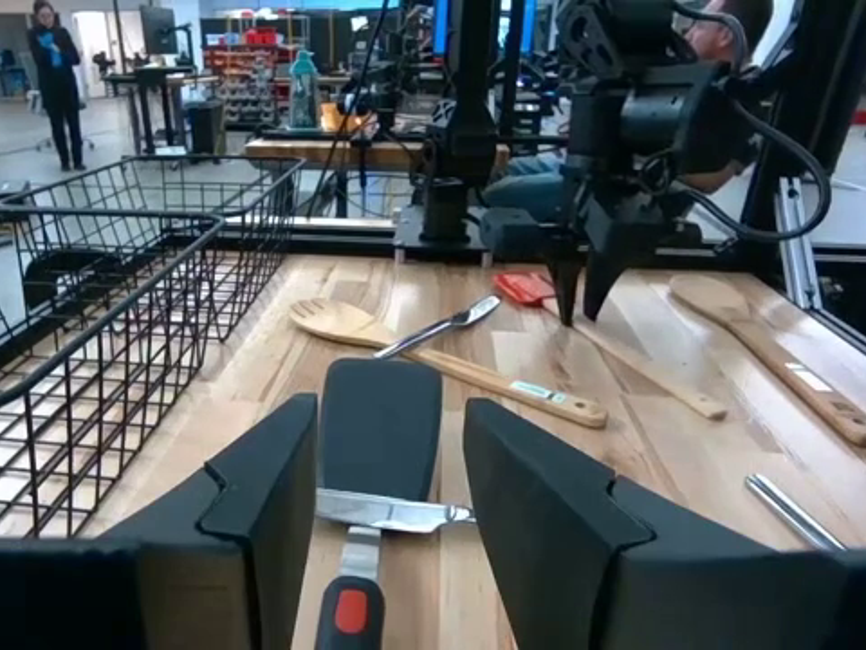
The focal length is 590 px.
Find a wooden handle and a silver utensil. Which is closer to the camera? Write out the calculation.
Wooden handle: pixel (569, 407), depth ≈ 37.6 cm
Silver utensil: pixel (798, 520), depth ≈ 28.7 cm
Depths: 28.7 < 37.6
Answer: silver utensil
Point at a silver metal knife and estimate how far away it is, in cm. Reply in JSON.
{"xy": [469, 316], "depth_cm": 50.3}
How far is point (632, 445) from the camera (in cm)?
34.1
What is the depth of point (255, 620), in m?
0.06
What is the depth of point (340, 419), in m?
0.34
